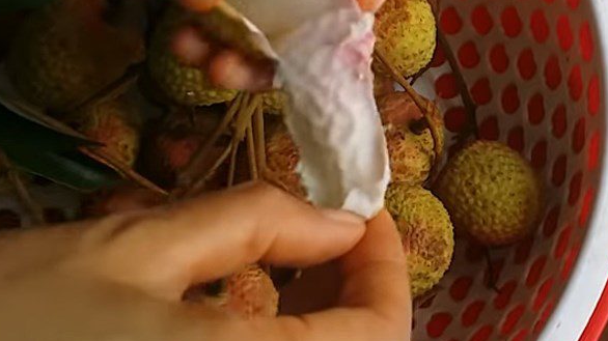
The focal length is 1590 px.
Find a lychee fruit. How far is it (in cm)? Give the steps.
Location: (68, 53)
Endpoints: (17, 89), (109, 24)
Span in the image = √((109 − 17)² + (89 − 24)²) = 113 px
Actual span ≈ 3.2 cm
Distance from the camera = focal length × actual span / span in the image = 1590 × 3.2 / 113 = 45.0 cm
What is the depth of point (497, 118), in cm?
50.2
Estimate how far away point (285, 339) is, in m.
0.331
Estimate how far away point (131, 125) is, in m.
0.476
